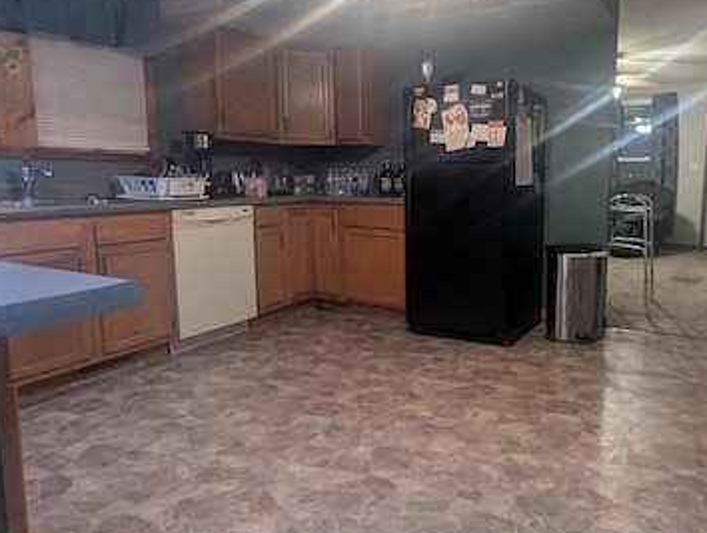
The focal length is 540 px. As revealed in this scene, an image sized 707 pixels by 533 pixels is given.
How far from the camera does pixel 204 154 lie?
162 inches

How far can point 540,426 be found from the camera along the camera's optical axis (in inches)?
89.1

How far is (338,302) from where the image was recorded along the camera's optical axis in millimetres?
4315

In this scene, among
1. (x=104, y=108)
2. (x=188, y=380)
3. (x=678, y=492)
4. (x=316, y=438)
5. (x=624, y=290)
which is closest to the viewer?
(x=678, y=492)

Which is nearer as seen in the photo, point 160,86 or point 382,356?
point 382,356

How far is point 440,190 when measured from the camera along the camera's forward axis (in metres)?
3.35

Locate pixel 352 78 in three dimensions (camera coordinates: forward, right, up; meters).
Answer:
(4.23, 0.02, 1.47)

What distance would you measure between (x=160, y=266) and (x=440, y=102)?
1.90 m

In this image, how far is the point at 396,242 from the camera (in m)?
3.88

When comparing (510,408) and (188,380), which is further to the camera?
(188,380)

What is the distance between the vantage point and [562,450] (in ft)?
6.76

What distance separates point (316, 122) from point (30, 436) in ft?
8.99

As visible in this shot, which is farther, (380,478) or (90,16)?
(90,16)

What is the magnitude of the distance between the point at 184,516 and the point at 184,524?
41 millimetres

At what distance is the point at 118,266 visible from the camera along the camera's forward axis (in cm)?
311

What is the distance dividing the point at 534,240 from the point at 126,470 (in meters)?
2.70

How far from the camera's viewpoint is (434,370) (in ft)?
9.80

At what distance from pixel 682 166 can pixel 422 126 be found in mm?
5596

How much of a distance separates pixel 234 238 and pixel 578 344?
2.30 metres

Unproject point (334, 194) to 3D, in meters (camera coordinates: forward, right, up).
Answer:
(4.40, -0.12, 0.58)

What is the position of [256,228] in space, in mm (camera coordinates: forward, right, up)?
(3788, -614, 263)

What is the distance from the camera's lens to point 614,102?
3.50 meters

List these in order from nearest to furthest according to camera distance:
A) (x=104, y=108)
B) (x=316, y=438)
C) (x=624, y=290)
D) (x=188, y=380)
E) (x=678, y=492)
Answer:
(x=678, y=492) → (x=316, y=438) → (x=188, y=380) → (x=104, y=108) → (x=624, y=290)
